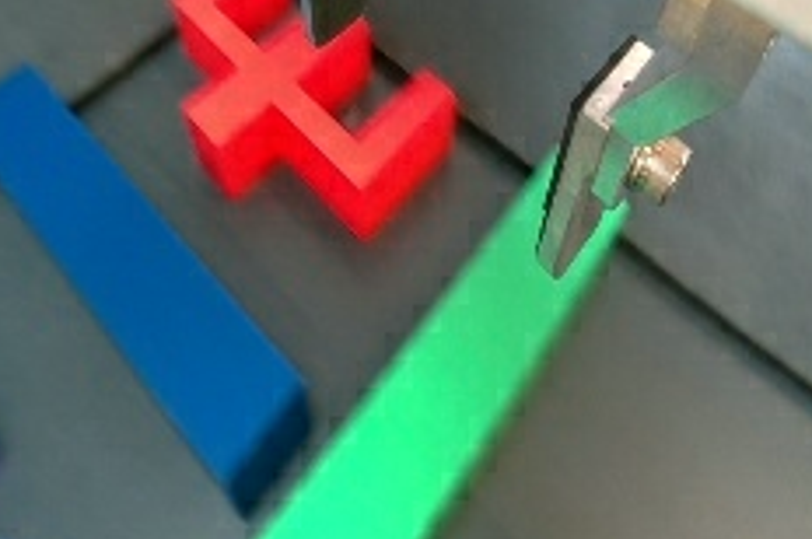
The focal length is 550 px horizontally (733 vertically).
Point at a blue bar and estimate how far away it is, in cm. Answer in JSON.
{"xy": [236, 404], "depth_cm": 19.1}
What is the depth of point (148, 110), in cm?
31.0
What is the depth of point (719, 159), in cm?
24.7
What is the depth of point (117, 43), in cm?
31.7
